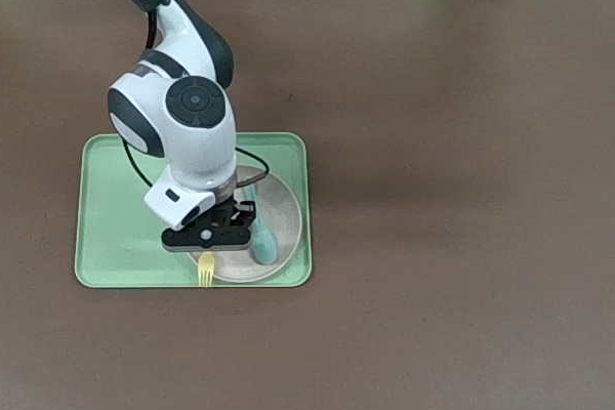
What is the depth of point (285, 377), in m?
1.033
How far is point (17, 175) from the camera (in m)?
1.161
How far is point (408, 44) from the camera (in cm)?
123.5
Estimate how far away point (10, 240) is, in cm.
112.4
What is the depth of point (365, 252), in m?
1.101
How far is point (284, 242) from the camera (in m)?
1.089
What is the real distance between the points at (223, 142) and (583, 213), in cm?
69.1
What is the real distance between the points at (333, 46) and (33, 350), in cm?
74.2
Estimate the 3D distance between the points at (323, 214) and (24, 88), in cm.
57.9
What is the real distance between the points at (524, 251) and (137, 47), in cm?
75.1
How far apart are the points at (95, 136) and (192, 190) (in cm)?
37.2
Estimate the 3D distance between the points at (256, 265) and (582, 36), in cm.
74.2
